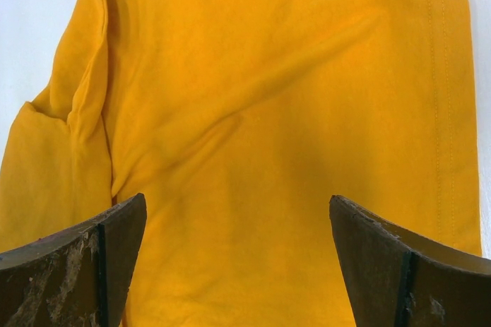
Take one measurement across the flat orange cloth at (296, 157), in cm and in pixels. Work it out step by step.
Physical span ~ 36.8 cm
Edge pixels: (3, 157), (477, 157)
Span in the image = 477 - 3 = 474 px
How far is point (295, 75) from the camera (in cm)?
21.1
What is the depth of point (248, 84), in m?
0.220
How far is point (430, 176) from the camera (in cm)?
18.3
